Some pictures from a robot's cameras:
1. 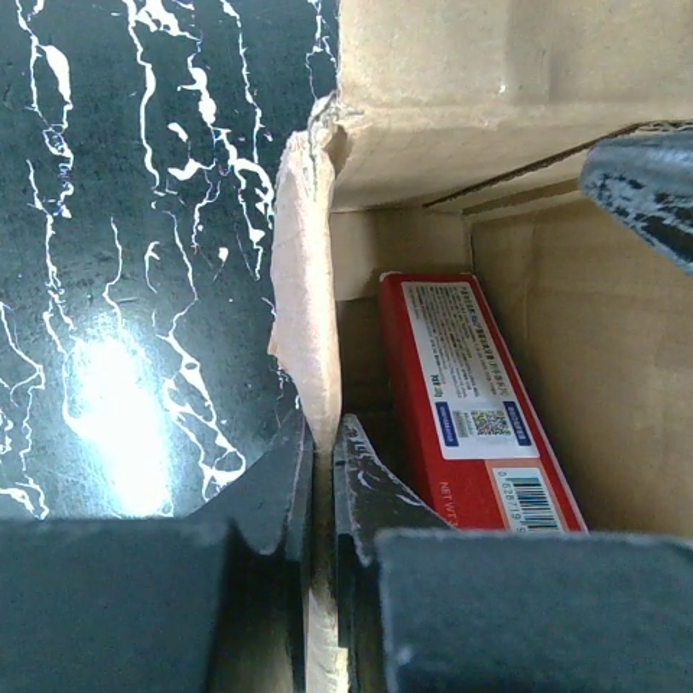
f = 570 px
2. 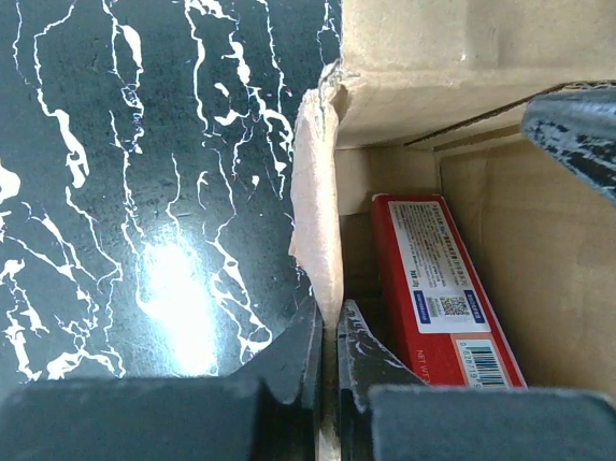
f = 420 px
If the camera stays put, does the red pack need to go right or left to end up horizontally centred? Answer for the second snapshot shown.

Left

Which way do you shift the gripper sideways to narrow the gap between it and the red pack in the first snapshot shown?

Right

